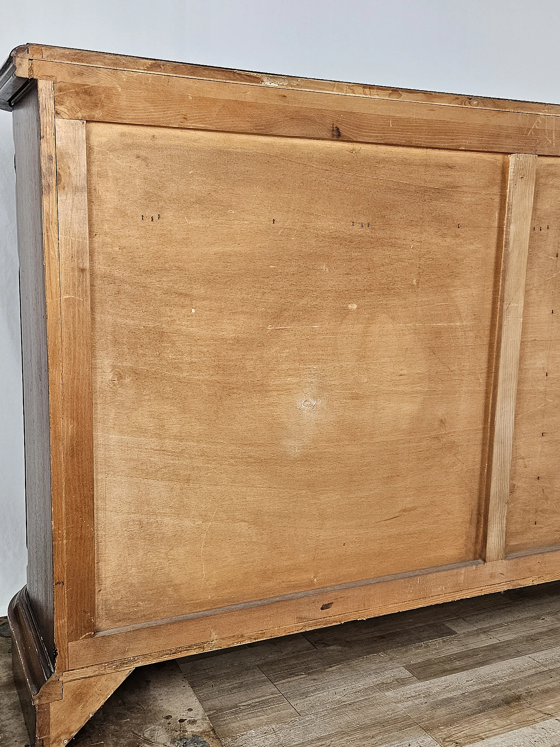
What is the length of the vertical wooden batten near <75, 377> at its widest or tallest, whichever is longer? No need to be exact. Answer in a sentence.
Measured end to end, the vertical wooden batten near <75, 377> is approximately 0.7 m.

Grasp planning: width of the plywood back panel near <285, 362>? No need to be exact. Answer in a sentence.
From the image, the width of the plywood back panel near <285, 362> is estimated at 0.7 m.

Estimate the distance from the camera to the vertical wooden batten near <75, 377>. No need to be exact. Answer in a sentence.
By my estimate, the vertical wooden batten near <75, 377> is 1.6 m from the camera.

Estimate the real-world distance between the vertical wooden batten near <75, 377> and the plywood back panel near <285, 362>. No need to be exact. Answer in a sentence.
From the vertical wooden batten near <75, 377> to the plywood back panel near <285, 362> it is 0.3 m.

